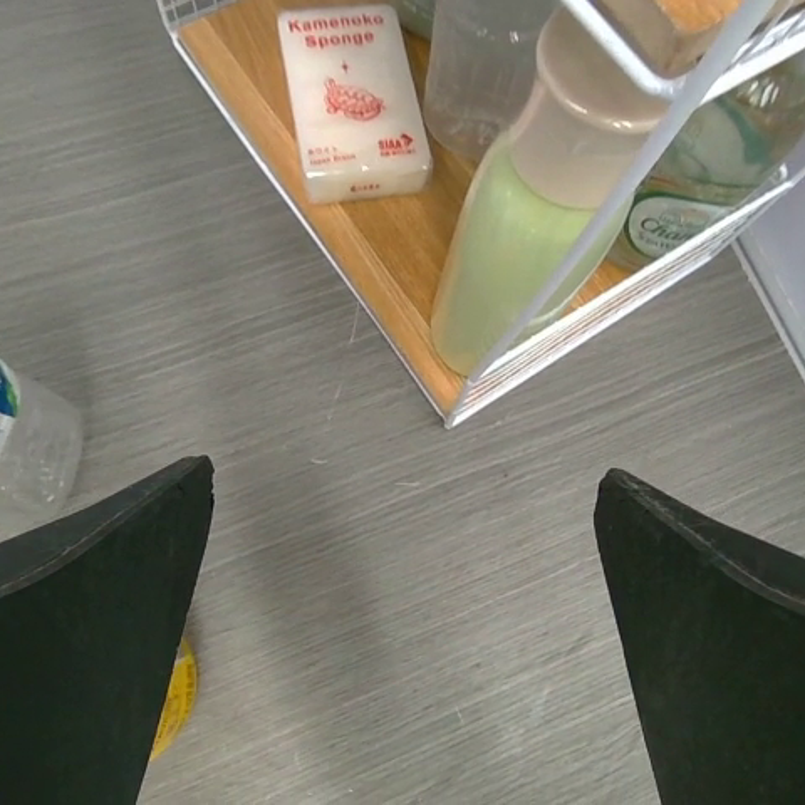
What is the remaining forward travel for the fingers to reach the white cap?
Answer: About 9.9 centimeters, forward only.
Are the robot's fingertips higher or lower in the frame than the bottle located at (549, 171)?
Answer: In the frame, the robot's fingertips appear lower than the bottle located at (549, 171).
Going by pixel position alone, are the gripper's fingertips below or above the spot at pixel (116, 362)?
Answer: In the image, the gripper's fingertips are below the spot at pixel (116, 362).
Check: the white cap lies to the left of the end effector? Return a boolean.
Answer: False
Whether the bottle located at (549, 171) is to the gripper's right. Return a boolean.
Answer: True
